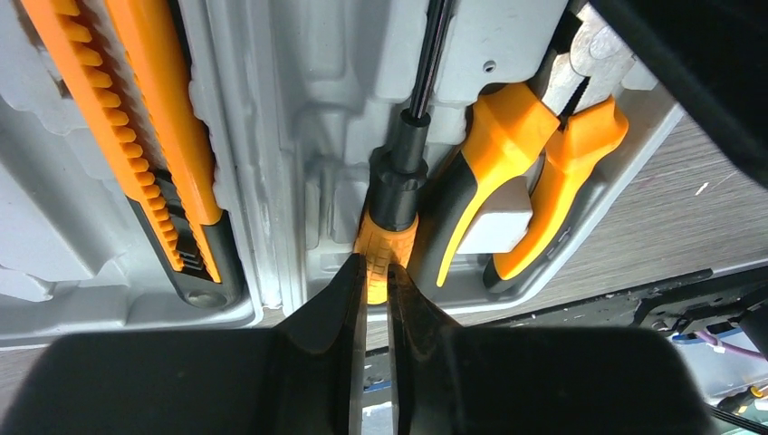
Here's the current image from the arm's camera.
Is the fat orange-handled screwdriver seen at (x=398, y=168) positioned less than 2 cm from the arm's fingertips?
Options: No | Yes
No
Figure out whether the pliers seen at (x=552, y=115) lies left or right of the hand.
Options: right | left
right
